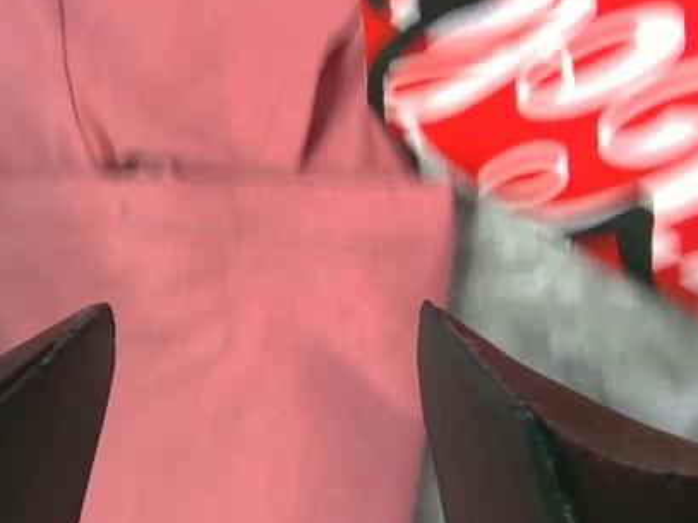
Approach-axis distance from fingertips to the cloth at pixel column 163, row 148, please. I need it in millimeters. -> 104 millimeters
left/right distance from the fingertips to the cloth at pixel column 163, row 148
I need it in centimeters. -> 4.1 centimeters to the left
